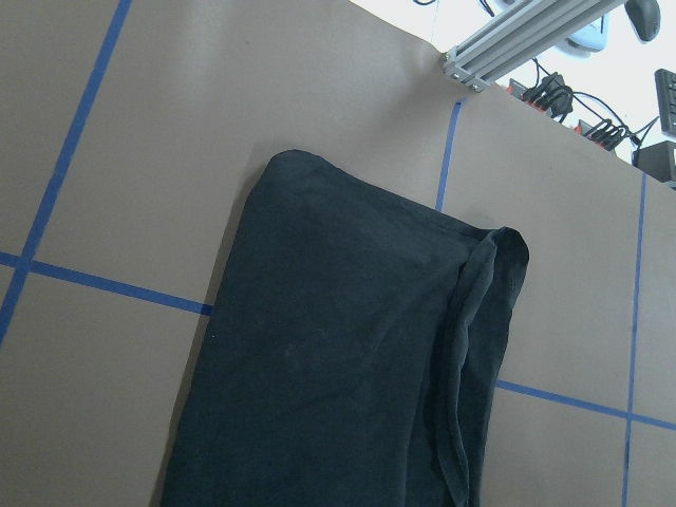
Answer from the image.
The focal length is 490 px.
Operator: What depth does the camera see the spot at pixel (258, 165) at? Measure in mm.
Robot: approx. 511 mm
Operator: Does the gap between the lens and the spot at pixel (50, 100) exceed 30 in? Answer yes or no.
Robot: no
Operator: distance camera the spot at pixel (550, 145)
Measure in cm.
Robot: approx. 72.8 cm
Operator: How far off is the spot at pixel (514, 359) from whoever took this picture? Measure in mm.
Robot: approx. 637 mm
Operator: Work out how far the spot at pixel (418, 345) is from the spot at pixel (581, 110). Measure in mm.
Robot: approx. 636 mm
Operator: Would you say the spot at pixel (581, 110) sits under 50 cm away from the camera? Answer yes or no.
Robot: no
